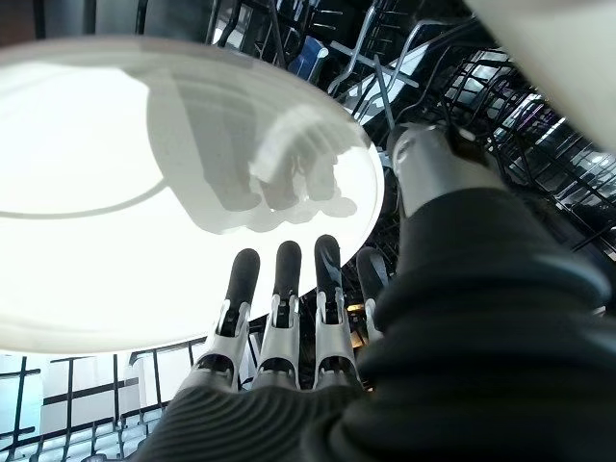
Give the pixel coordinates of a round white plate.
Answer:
[115, 192]

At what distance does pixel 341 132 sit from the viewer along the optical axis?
11.4cm

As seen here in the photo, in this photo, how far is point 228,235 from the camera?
165 mm

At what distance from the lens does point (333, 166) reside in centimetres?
12.9
